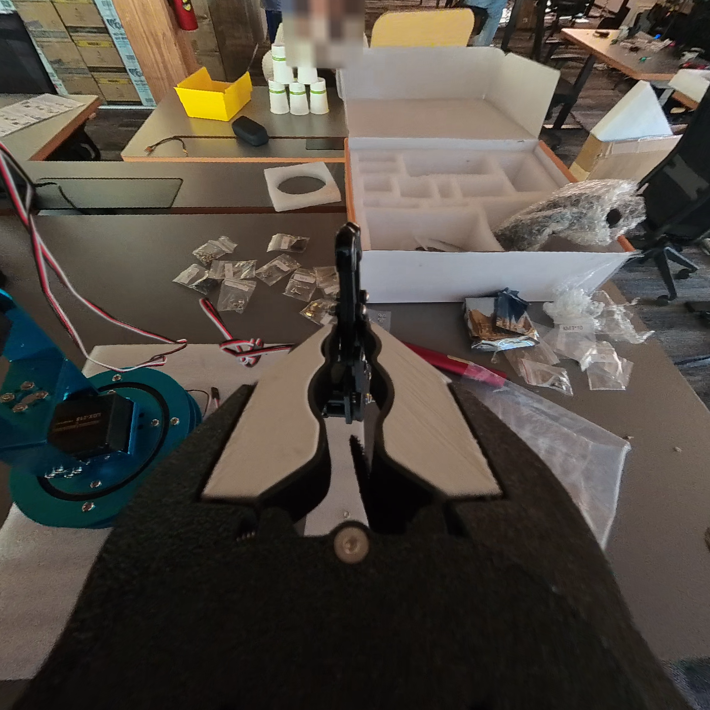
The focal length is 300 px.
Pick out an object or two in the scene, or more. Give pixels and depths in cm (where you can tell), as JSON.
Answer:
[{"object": "black servo", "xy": [88, 422], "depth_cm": 20.5}, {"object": "open white box", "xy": [480, 276], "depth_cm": 37.4}, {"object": "clear bag", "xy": [557, 442]}, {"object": "foam square", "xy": [303, 188], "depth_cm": 55.4}]

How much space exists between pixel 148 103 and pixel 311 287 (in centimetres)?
447.7

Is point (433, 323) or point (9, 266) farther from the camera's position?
point (9, 266)

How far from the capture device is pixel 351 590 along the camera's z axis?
0.046m

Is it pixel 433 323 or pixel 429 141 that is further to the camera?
pixel 429 141

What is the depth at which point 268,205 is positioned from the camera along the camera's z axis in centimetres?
52.4

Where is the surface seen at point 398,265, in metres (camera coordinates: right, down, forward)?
(0.052, -0.106, 0.353)

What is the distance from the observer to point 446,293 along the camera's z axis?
397mm

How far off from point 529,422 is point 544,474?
0.945 feet

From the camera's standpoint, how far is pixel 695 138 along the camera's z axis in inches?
60.02

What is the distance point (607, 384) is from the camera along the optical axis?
0.350 m

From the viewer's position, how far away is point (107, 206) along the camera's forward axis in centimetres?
50.8

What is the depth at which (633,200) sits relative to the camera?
359 millimetres

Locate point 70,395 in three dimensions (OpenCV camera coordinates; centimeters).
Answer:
(-20.6, 2.9, 21.5)

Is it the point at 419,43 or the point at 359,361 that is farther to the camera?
the point at 419,43

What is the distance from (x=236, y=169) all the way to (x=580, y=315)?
639mm

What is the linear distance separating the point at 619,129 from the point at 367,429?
3.119m

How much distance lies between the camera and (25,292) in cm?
39.9
